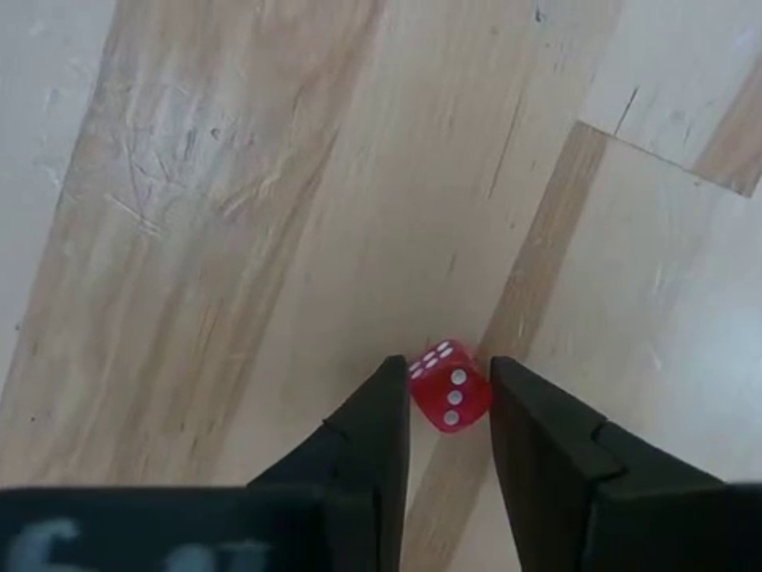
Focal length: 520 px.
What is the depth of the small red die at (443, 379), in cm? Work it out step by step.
Physical span ≈ 1.8 cm
Edge pixels: (425, 351), (472, 423)
Span in the image = √((472 − 425)² + (423 − 351)²) = 86 px
Depth = focal length × physical span / span in the image = 520 × 1.8 / 86 = 10.9 cm
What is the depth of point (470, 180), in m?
0.105
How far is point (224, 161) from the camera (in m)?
0.100
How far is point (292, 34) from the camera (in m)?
0.097
